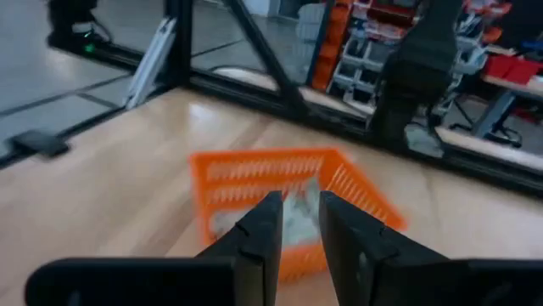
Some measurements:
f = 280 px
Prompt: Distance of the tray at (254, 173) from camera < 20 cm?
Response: nope

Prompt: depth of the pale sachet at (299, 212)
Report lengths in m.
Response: 0.246

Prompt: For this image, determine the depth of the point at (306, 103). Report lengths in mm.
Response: 434

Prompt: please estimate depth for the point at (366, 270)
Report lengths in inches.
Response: 2.5

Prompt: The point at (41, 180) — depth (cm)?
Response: 24.9

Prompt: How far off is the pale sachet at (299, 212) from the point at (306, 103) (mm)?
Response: 231

